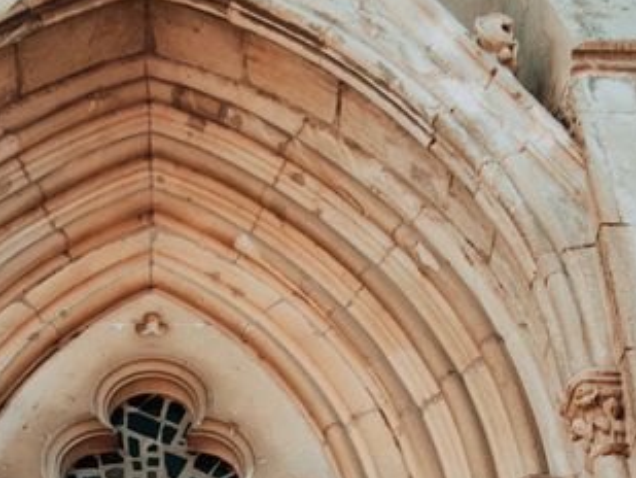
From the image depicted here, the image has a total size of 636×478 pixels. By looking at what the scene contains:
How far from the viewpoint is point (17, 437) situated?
8.72 meters

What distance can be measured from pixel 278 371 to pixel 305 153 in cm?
107

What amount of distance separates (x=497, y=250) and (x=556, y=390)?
0.74m

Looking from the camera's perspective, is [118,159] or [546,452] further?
[118,159]

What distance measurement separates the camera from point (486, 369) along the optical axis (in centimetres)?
818

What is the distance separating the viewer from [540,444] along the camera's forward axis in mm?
7798

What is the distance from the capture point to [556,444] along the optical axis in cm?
765

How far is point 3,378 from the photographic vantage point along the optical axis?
28.8ft

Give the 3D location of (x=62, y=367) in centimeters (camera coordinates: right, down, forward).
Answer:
(-125, 63, 897)

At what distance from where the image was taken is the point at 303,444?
8.80 meters

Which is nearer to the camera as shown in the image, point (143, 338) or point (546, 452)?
point (546, 452)

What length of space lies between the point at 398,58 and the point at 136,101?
4.95 ft

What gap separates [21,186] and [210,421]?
4.76 feet

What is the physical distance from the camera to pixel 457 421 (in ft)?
27.0

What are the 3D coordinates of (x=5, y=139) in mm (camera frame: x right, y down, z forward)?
(-1479, -473, 8723)

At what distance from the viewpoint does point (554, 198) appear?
7.73m

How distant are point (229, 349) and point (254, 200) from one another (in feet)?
2.45

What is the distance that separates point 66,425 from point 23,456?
0.27m

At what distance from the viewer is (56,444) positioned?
344 inches

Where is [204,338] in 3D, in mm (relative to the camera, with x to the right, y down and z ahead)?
(-561, 495, 9158)
